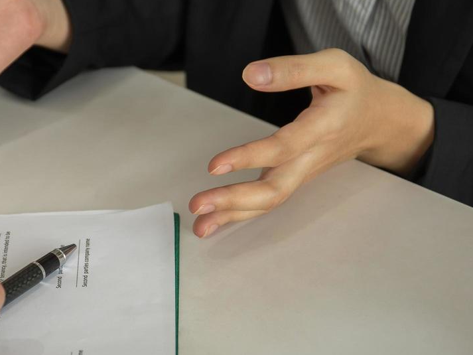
(1) What is the distance between the point at (377, 353) and the black ballpoint pen at (36, 273), measured point to point?
Solution: 19.2 cm
(2) What is the distance between the point at (113, 269) and the point at (456, 219), measured point to point?
Solution: 20.6 cm
(3) Tell me the distance from the viewpoint to the black ballpoint pen.
Solution: 78.7 cm
(4) camera to the point at (456, 219) distance pls
Solution: 83.3 cm
(5) Checking: how far is the point at (377, 353) from my camera right now?
Solution: 75.6 cm
(6) i need the depth for the point at (113, 269)
Solution: 80.6 cm
(7) In this image, is the point at (156, 219) over 100 cm away from the camera? (Y/N)
Solution: N
